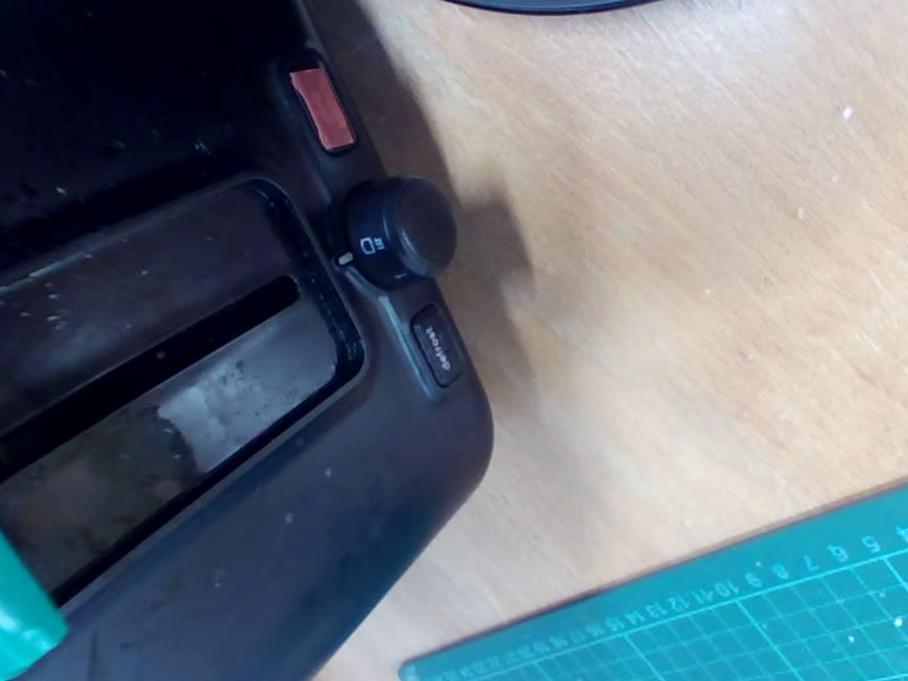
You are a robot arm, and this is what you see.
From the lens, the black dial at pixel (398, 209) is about 29.6 centimetres away.
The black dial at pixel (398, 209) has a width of 4.3 centimetres.
